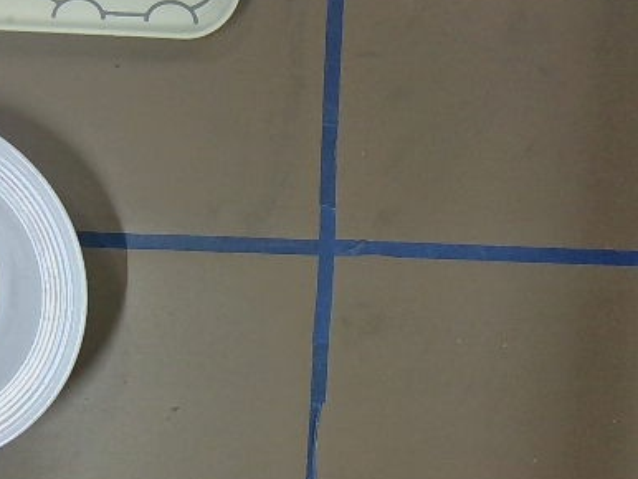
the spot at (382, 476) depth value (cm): 50.3
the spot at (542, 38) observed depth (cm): 47.8
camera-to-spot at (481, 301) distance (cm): 49.4
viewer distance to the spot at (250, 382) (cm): 49.4
